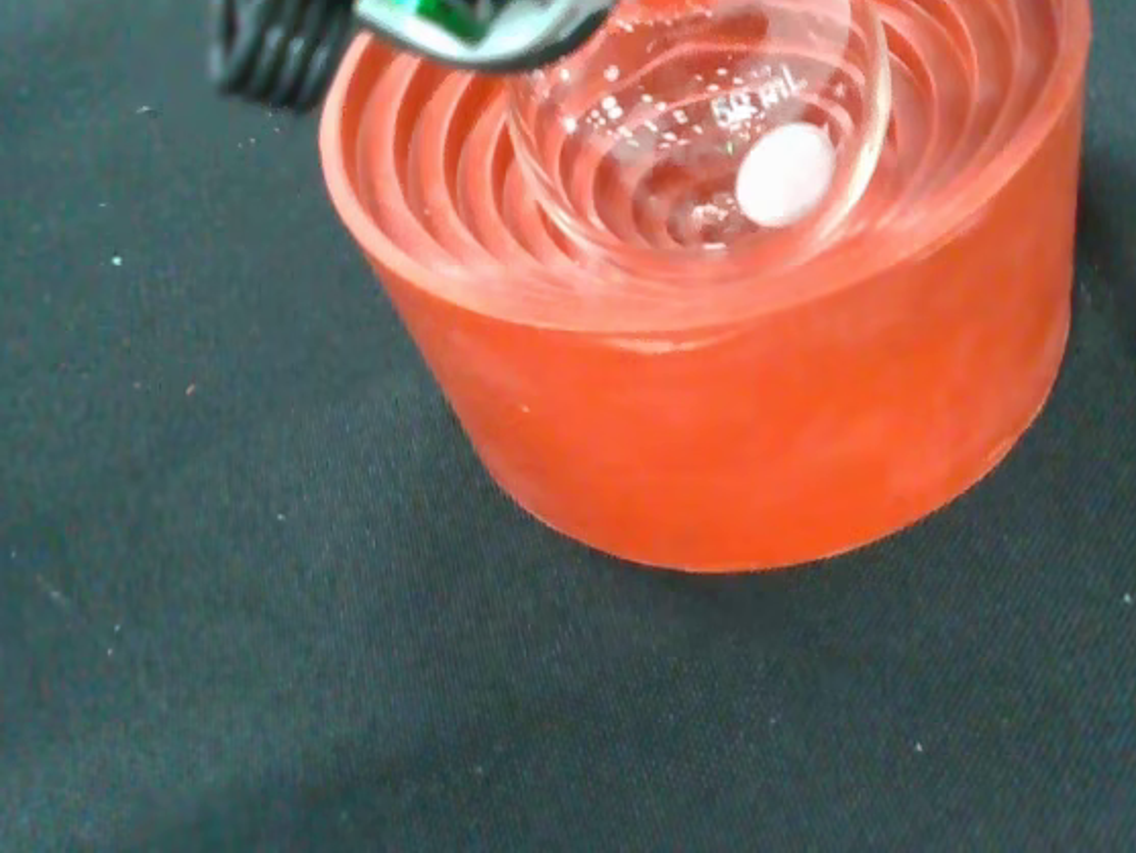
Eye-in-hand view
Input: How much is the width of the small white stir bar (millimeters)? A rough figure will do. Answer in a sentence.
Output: The true width of the small white stir bar is 13 mm.
